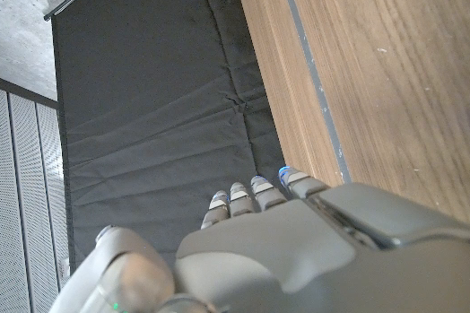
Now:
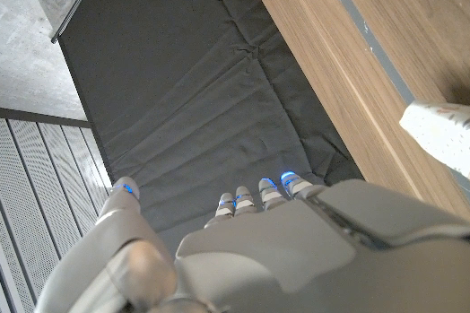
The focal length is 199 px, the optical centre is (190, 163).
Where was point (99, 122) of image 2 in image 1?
[70, 118]
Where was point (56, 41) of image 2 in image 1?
[48, 19]
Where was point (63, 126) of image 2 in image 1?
[38, 105]
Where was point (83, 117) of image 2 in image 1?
hidden
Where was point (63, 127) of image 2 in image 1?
[37, 106]
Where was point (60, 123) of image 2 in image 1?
[36, 100]
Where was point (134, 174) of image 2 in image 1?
[91, 186]
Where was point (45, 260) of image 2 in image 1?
out of view
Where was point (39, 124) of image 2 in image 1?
[11, 95]
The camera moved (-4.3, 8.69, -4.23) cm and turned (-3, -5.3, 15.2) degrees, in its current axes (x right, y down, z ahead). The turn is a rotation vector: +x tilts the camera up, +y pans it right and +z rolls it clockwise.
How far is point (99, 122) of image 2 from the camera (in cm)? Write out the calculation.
Same point in image 1: (70, 118)
Lens distortion: small
Without the rotation = (70, 118) rotated by (3, 5.3, -15.2) degrees = (84, 139)
Parallax in y = 139 − 122 = 17 px
Pixels from centre = 139 − 163 = -24 px
Depth = (focal length × move down − pixels from centre × move ahead) ÷ parallax = (199 × 8.69 − (-24) × (-4.23)) ÷ 17 = (1729.31 − 101.52) ÷ 17 = 1627.79 ÷ 17 = 95.8 cm
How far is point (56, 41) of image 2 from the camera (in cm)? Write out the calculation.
Same point in image 1: (48, 19)
Lens distortion: small, but non-square pixels can throw off triangulation
Depth by eye ≈ 106.3 cm
